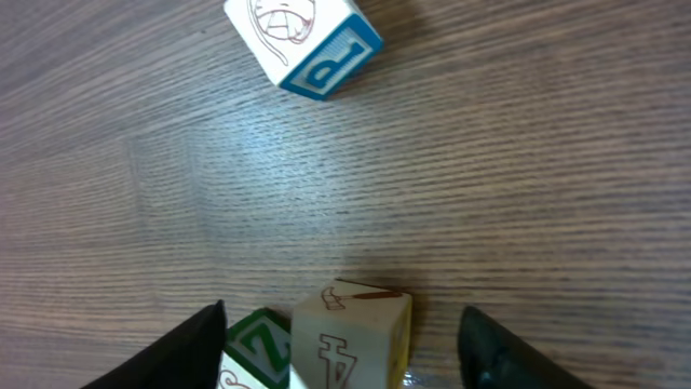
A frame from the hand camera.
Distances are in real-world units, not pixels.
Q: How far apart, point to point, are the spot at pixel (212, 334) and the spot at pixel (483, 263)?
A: That's roughly 0.082 metres.
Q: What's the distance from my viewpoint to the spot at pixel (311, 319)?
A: It's roughly 0.100 metres from the lens.
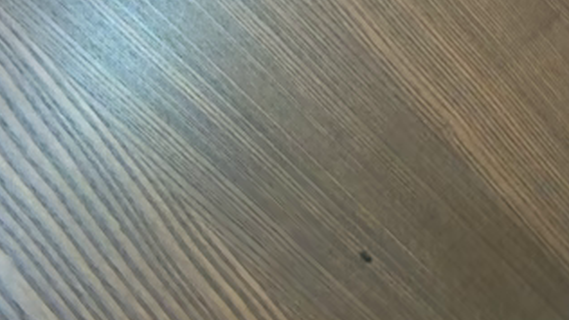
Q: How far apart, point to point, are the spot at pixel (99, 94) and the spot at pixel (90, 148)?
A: That's roughly 0.026 metres.
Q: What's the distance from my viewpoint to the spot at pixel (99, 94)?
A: It's roughly 0.282 metres from the lens.
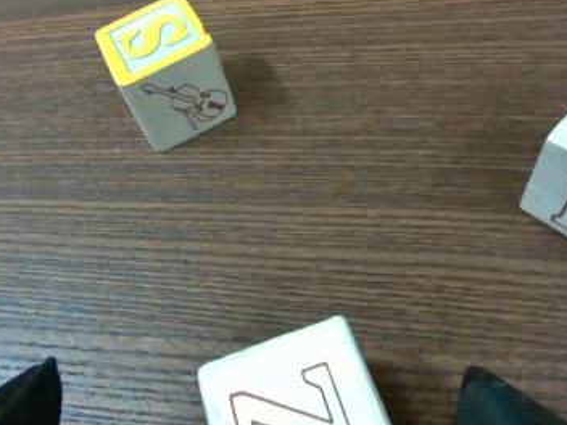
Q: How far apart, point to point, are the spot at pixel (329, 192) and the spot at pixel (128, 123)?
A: That's roughly 0.077 metres.
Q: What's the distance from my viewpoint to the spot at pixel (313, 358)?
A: It's roughly 0.095 metres from the lens.
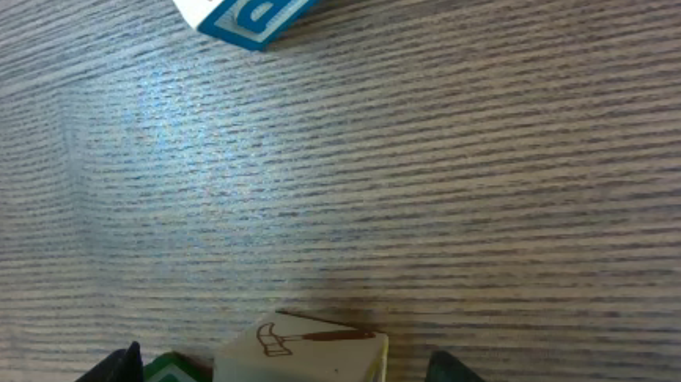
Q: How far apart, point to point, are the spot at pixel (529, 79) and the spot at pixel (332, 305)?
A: That's roughly 0.067 metres.
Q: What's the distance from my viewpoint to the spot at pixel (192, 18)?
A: It's roughly 0.095 metres from the lens.
